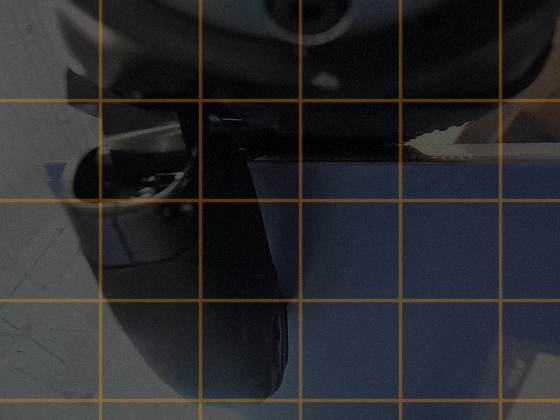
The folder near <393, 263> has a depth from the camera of 100 millimetres.
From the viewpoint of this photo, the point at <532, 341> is 110 millimetres away.
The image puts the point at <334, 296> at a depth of 111 millimetres.
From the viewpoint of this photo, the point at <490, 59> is 46 millimetres away.
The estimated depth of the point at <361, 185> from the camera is 90 millimetres.
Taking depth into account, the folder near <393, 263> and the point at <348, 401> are 95 millimetres apart.
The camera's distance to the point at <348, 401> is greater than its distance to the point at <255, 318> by 68 millimetres.
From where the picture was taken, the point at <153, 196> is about 49 millimetres away.
